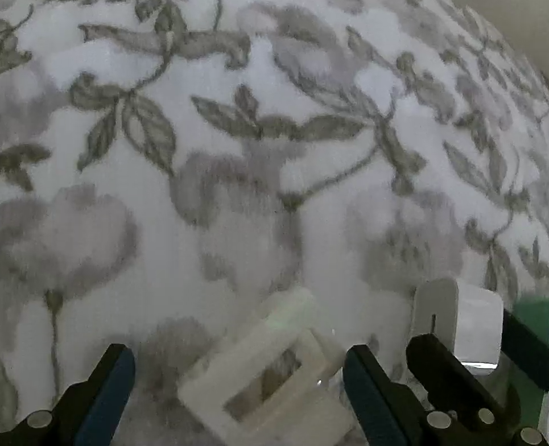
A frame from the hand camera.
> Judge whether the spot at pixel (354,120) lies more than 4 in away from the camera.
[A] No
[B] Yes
[B] Yes
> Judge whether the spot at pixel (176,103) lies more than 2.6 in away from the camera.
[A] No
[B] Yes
[B] Yes
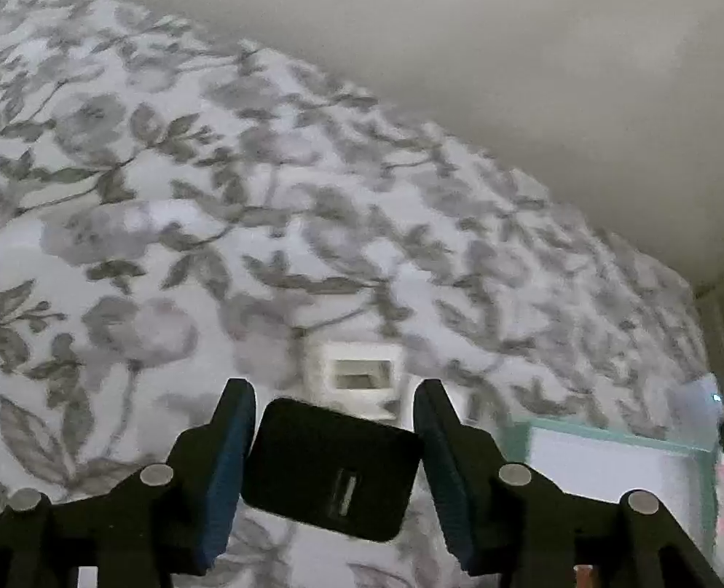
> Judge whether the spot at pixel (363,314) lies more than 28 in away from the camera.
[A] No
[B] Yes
[A] No
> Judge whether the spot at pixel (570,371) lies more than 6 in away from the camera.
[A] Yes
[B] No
[A] Yes
